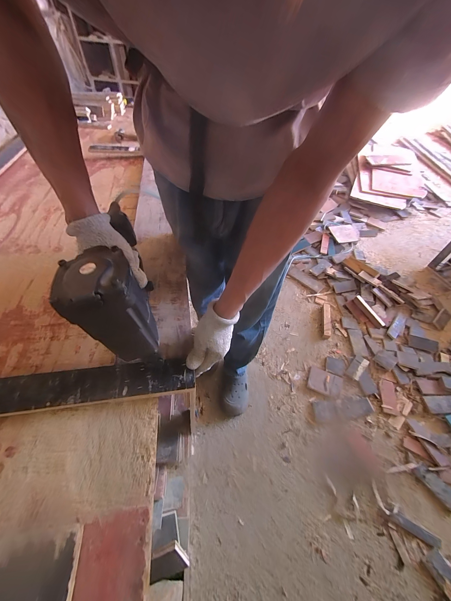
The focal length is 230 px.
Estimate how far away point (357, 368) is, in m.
1.090
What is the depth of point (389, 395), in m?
1.014
